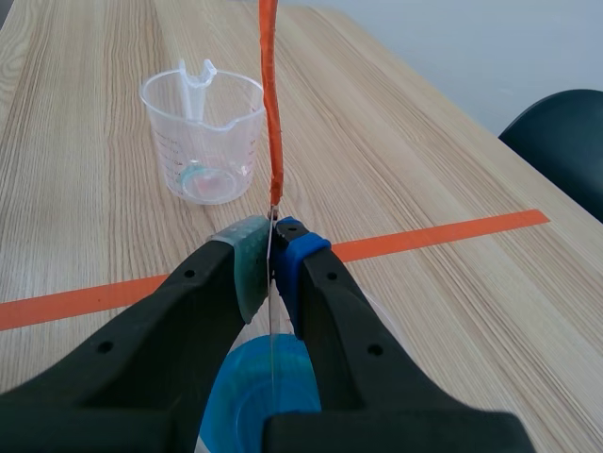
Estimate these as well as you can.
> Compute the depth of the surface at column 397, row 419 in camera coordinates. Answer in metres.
0.046 metres.
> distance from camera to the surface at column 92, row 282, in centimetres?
24.9 centimetres.
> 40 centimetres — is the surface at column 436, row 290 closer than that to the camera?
Yes.
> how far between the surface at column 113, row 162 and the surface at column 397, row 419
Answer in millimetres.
356 millimetres.
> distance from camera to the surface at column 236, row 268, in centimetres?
10.3 centimetres.
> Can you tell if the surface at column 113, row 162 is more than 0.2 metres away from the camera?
Yes.
